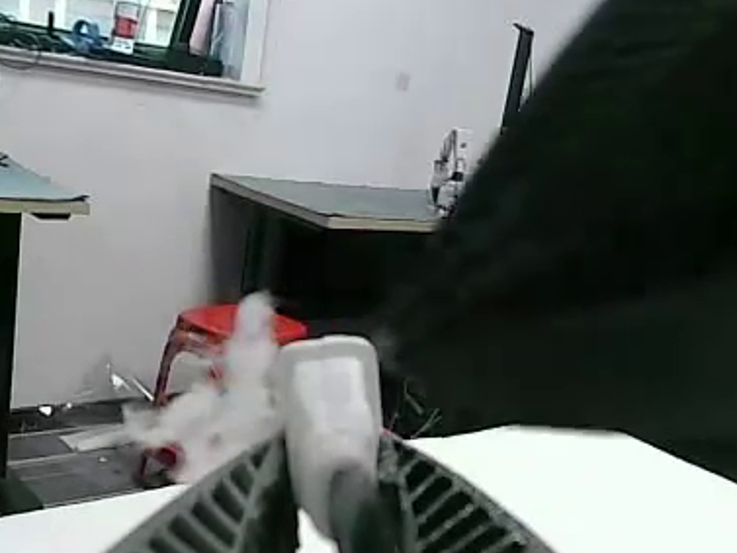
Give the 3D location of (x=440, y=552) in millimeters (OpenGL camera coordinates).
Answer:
(8, -30, -96)

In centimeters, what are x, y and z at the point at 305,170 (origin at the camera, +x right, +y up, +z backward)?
(-19.1, 32.1, -268.6)

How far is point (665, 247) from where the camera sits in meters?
0.093

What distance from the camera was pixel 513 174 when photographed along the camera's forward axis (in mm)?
99

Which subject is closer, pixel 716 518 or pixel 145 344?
pixel 716 518

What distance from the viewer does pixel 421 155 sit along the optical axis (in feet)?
9.498

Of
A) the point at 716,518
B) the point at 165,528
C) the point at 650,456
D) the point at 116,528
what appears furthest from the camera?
the point at 650,456

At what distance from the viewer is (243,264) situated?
2628mm

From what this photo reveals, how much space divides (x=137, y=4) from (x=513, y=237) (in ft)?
8.225

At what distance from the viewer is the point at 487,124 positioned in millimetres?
3004

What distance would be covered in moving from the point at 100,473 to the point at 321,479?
6.706 ft

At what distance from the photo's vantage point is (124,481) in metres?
1.996

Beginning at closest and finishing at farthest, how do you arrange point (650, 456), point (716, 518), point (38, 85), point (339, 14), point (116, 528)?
point (116, 528)
point (716, 518)
point (650, 456)
point (38, 85)
point (339, 14)

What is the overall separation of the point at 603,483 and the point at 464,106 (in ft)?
7.984

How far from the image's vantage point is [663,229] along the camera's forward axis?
9.2 centimetres

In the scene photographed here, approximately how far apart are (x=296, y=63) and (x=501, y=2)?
77.7 centimetres

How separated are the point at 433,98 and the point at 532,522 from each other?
2.436 meters

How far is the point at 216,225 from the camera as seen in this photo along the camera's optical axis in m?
2.554

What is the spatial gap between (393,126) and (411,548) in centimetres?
276.9

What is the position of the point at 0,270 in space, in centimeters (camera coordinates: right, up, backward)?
(-75.9, 1.2, -182.2)

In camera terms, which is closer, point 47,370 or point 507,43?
point 47,370

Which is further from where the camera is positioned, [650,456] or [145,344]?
[145,344]

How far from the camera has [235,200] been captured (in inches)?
101.41
